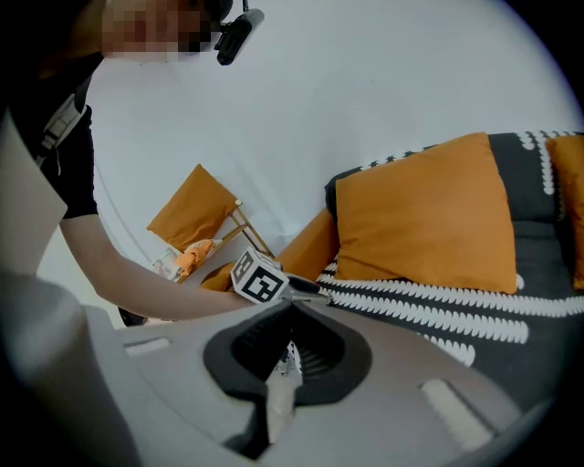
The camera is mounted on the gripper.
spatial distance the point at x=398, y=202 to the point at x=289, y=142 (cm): 60.9
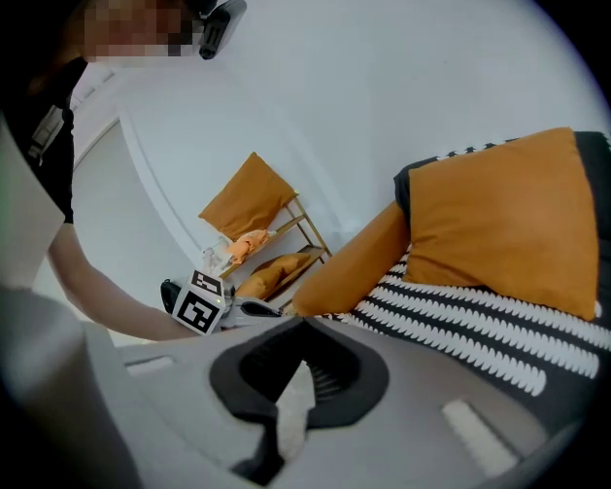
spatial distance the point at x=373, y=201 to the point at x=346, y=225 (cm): 31.4
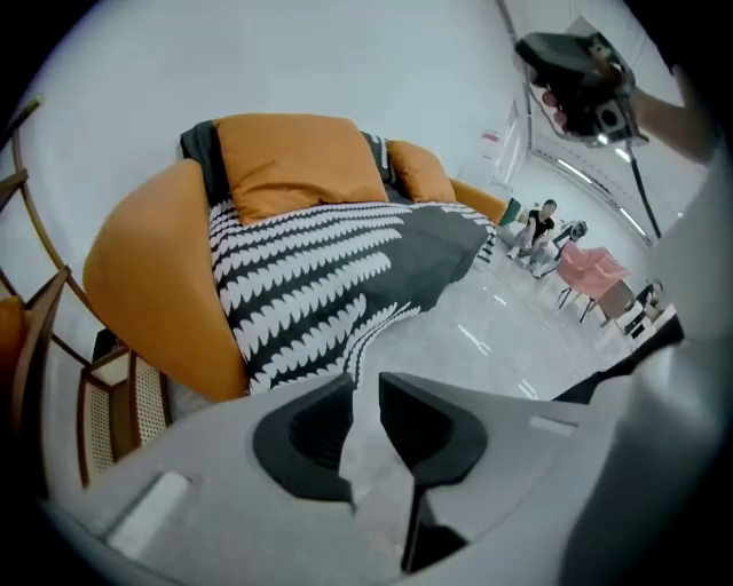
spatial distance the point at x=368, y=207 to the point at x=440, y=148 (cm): 126.9
